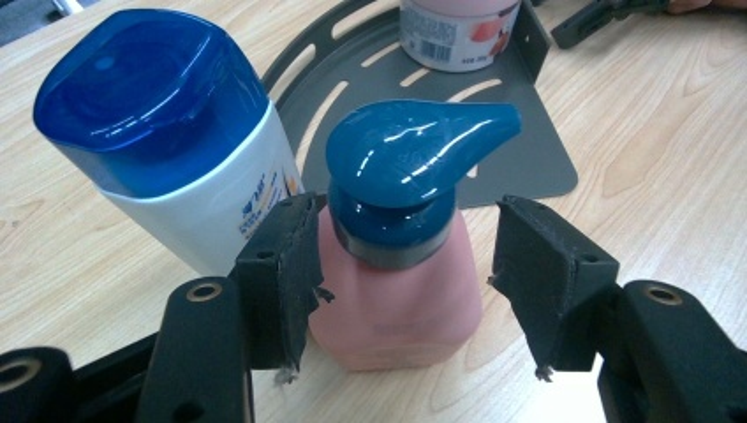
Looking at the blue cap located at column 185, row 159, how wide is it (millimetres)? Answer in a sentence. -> A grasp on the blue cap located at column 185, row 159 requires a jaw opening of about 43 mm.
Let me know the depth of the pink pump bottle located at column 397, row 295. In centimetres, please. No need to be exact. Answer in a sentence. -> Relative to the camera, the pink pump bottle located at column 397, row 295 sits at a depth of 12 cm.
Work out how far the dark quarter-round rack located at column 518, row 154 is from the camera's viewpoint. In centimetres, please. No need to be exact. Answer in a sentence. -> The dark quarter-round rack located at column 518, row 154 sits 27 cm from the camera.
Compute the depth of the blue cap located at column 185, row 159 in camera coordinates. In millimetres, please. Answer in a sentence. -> The estimated depth of the blue cap located at column 185, row 159 from the camera is 87 mm.
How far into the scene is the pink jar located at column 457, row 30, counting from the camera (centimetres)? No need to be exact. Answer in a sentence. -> The pink jar located at column 457, row 30 is at a depth of 28 cm.
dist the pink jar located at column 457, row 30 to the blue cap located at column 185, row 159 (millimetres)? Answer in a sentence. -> The pink jar located at column 457, row 30 and the blue cap located at column 185, row 159 are 246 mm apart.
